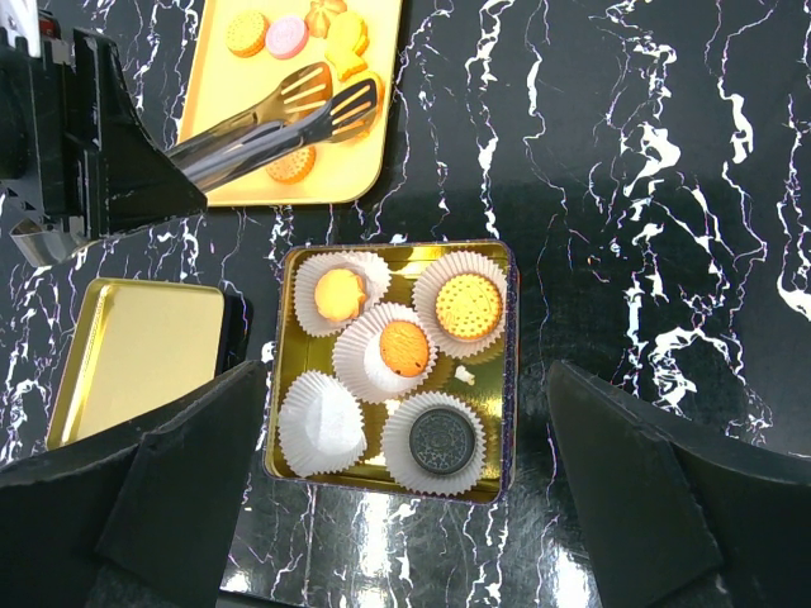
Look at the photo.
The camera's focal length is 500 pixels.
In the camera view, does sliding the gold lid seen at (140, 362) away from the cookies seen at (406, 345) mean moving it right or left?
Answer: left
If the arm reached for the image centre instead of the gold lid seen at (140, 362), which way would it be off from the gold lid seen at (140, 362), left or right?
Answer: right
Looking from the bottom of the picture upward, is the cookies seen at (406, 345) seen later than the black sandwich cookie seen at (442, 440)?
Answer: yes
